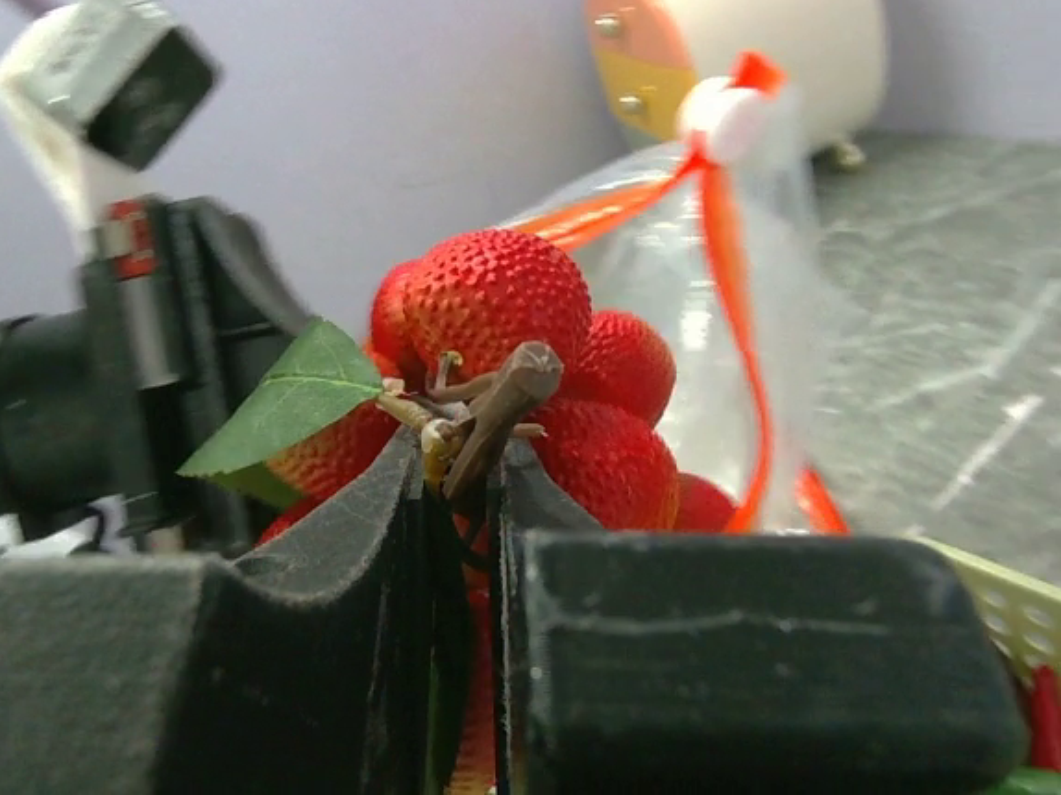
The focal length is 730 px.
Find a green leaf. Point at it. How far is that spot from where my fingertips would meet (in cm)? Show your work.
Where the fingertips would meet: at (483, 428), depth ≈ 14.9 cm
Green leaf: at (322, 378), depth ≈ 13.4 cm
Forward = object depth − fingertip depth = 13.4 − 14.9 = -1.5 cm
Right of the fingertips ≈ -2.9 cm
Down from the fingertips ≈ -1.1 cm
Distance = √(forward² + right² + down²) = √((-1.5)² + (-2.9)² + (-1.1)²) = 3.4 cm
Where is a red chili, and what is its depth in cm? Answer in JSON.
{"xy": [1048, 720], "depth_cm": 3.0}
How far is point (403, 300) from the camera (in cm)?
14.2
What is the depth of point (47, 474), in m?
0.19
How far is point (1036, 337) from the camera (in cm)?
44.6
